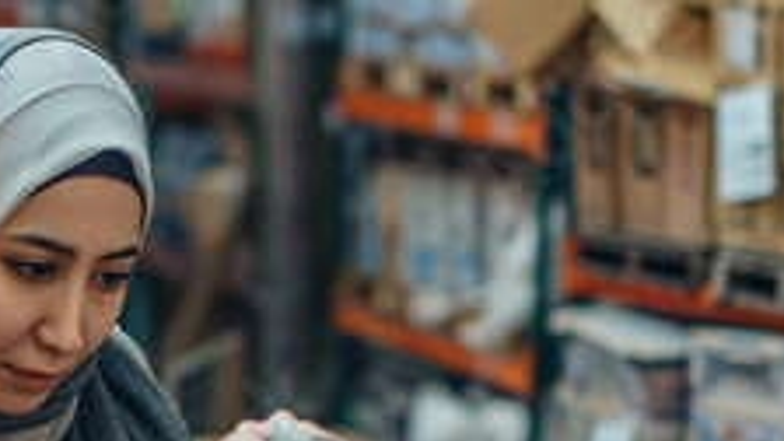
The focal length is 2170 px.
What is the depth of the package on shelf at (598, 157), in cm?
474.6
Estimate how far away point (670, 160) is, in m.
4.490
